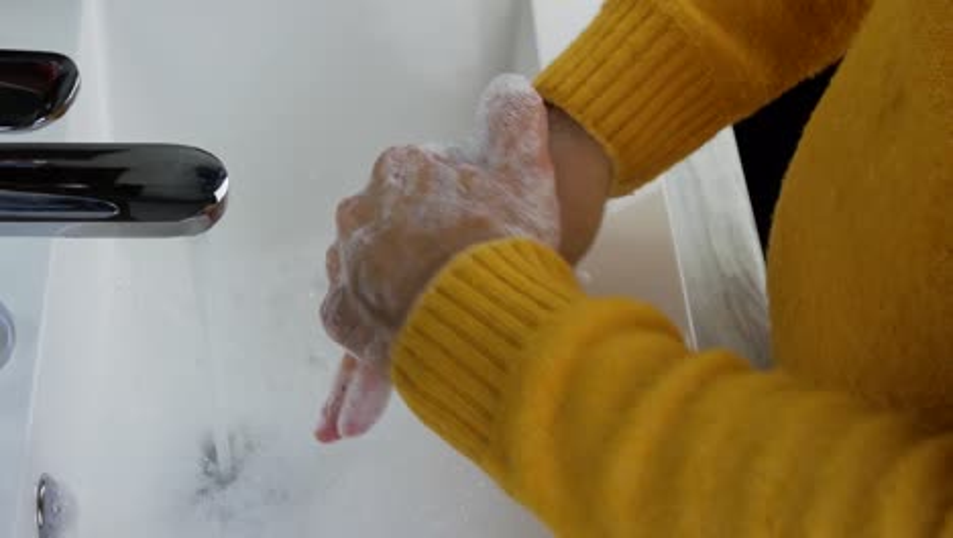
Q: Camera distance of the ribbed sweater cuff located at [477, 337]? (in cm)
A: approx. 63.9 cm
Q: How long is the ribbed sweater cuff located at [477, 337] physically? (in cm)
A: approx. 8.3 cm
